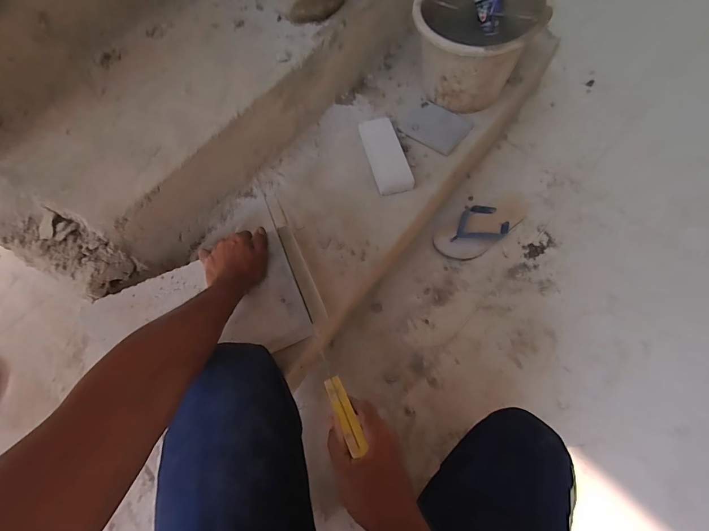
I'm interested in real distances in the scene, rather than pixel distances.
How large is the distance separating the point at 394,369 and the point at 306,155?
0.532 m

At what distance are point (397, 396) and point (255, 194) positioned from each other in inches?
21.47

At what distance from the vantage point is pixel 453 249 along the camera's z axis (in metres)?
0.856

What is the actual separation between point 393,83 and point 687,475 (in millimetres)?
1069

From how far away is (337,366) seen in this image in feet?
2.461

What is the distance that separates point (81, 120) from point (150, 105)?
126 mm

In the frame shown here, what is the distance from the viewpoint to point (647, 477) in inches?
26.14

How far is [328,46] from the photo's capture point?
707 mm

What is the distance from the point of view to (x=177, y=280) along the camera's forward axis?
1.943 ft

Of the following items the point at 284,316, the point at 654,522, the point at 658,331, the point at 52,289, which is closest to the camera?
the point at 284,316

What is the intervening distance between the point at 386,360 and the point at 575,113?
0.965m

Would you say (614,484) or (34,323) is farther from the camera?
(34,323)

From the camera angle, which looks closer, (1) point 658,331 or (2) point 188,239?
(2) point 188,239

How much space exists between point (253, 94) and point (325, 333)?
0.475m

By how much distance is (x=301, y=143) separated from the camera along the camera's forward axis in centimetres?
79.5

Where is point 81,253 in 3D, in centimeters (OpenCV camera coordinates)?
(-44.6, -1.9, 55.1)

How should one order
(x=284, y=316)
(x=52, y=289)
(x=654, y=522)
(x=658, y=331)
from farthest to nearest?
1. (x=52, y=289)
2. (x=658, y=331)
3. (x=654, y=522)
4. (x=284, y=316)

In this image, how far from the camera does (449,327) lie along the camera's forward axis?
0.797 m

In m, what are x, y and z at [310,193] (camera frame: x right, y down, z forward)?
(-0.098, -0.162, 0.756)

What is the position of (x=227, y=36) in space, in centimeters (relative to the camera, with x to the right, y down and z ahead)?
(-26.4, -47.4, 69.8)

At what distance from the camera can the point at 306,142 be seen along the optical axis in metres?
0.798

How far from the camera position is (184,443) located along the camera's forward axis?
40.5cm
